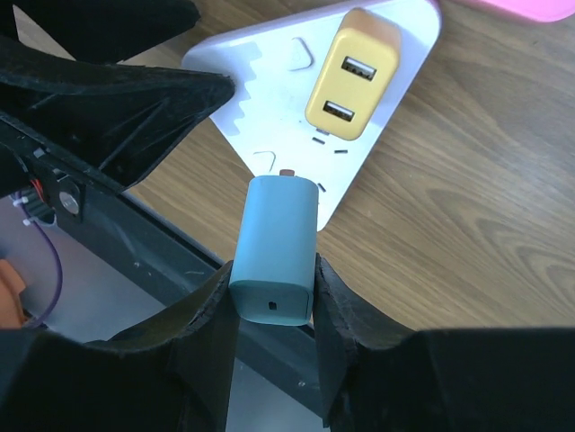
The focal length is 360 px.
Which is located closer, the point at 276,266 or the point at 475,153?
the point at 276,266

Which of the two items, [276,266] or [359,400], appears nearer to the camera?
[359,400]

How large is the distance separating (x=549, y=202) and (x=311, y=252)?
0.16 meters

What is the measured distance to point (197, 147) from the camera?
0.29 meters

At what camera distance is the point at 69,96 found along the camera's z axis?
0.14 metres

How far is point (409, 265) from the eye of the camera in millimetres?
264

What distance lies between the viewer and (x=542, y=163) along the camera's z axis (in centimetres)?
18.9

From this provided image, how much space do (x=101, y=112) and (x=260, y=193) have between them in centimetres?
9.1

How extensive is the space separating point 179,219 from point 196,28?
7.19 inches

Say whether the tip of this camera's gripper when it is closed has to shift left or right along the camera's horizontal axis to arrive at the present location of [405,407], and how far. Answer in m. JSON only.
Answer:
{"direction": "right", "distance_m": 0.019}

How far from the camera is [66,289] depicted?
0.59 meters

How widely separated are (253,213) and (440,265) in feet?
0.59

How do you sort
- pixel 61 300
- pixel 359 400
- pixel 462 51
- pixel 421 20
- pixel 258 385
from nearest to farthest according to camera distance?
pixel 359 400 < pixel 421 20 < pixel 462 51 < pixel 258 385 < pixel 61 300

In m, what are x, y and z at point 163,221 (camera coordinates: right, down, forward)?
(-0.134, 0.004, 0.377)

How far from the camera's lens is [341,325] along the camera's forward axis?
7.7 cm

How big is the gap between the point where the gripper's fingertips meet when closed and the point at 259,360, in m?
0.32

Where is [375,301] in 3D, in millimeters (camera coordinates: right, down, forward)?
(73, 70, 300)

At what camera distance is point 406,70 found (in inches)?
6.52

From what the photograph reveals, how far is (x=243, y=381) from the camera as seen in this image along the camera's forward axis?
48.8 cm

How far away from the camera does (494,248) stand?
0.23 metres

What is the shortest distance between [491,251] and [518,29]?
13.0 cm

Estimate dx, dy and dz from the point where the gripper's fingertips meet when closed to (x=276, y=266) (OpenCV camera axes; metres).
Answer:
(0.001, -0.004, -0.039)

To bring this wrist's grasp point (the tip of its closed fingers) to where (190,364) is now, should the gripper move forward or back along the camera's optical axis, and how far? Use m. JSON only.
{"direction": "back", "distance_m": 0.076}

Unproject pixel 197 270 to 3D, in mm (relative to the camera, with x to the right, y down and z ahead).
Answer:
(-100, 56, 385)

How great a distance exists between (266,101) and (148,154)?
2.78 inches

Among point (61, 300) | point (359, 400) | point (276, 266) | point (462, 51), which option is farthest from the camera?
point (61, 300)

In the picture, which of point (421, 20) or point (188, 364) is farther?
point (421, 20)
